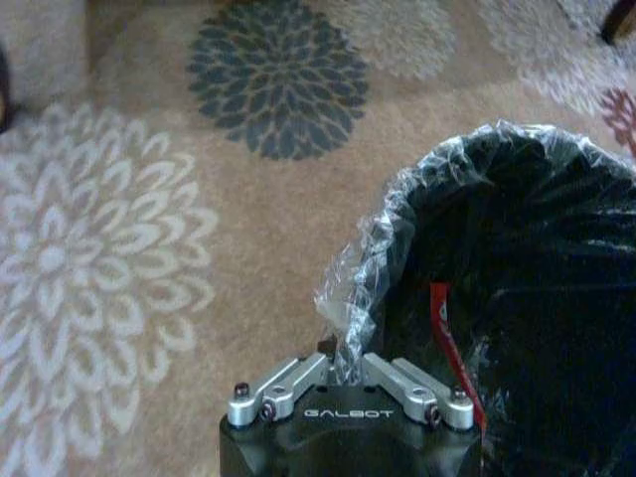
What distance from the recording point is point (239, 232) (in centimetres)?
51.4

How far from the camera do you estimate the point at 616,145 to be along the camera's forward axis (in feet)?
2.548

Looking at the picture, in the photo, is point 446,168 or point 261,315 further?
point 261,315

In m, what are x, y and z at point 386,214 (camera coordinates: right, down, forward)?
(0.036, -0.011, 0.181)

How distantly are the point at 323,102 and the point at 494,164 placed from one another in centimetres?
49.3

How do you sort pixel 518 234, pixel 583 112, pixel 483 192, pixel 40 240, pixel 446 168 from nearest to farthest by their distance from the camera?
1. pixel 446 168
2. pixel 483 192
3. pixel 518 234
4. pixel 40 240
5. pixel 583 112

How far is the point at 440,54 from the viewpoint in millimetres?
779

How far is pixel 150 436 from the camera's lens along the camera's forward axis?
0.391 meters

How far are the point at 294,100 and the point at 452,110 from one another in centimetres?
35.4

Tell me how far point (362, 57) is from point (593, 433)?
65.4 cm

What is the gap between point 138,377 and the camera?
412mm

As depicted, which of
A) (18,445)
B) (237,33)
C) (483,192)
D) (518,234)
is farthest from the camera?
(237,33)

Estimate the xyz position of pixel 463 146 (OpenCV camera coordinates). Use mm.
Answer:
(85, -42, 191)

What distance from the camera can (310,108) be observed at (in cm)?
63.7

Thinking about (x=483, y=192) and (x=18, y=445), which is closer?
(x=483, y=192)

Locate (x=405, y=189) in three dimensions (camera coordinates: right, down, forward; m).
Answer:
(0.049, -0.022, 0.188)

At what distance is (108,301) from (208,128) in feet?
0.883

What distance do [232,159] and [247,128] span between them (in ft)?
0.202

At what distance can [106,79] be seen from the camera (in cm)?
57.1

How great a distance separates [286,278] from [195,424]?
194 mm

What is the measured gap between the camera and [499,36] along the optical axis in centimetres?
85.7

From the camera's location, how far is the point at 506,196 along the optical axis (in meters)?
0.218

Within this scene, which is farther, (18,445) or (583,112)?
(583,112)
